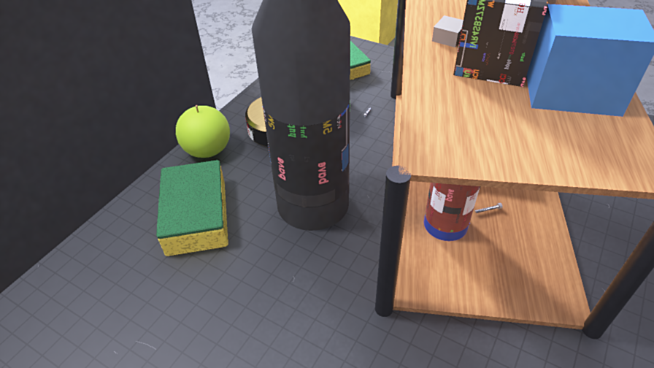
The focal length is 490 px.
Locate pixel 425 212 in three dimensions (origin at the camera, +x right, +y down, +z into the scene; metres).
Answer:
(0.115, 0.034, 0.578)

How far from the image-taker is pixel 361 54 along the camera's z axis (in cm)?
79.0

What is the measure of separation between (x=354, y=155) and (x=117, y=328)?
0.351 m

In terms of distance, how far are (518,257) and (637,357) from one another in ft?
0.449

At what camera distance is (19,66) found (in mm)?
785

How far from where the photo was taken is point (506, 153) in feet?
1.230

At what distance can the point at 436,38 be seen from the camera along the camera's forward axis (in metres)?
0.490

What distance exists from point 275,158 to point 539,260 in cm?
30.1

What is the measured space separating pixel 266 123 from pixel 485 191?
284 mm

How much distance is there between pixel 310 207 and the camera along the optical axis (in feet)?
1.783

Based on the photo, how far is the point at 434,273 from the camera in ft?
1.700

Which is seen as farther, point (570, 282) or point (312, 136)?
point (570, 282)

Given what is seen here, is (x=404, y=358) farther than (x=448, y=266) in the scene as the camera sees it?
No

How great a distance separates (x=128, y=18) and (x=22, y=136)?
28.9 centimetres

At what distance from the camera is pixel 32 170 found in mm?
869

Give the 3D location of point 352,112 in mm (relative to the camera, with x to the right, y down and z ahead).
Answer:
(37, -105, 727)

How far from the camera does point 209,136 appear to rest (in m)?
0.624

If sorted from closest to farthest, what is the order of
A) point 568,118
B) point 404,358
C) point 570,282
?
1. point 568,118
2. point 404,358
3. point 570,282

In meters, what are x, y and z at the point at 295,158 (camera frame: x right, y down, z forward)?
(-0.032, -0.025, 0.493)

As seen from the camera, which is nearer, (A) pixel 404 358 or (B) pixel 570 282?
(A) pixel 404 358

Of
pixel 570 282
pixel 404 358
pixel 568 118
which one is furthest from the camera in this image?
pixel 570 282

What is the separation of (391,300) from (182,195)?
26.5 centimetres

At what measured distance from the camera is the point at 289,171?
0.510 metres
